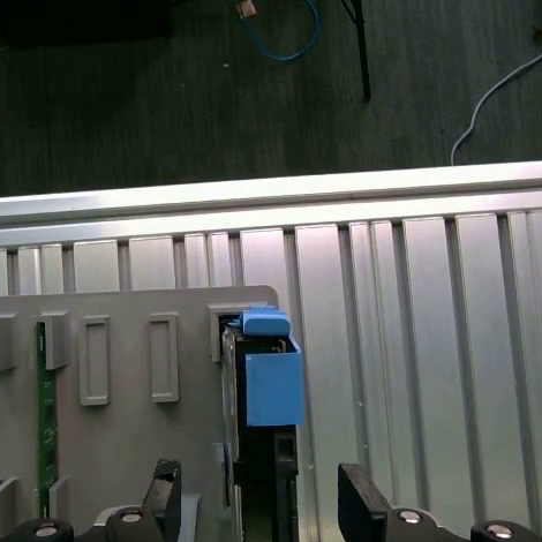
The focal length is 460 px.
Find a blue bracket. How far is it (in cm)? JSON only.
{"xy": [275, 375], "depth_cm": 16.5}
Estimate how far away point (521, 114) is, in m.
1.206
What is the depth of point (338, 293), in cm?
32.9
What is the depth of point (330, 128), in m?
1.179
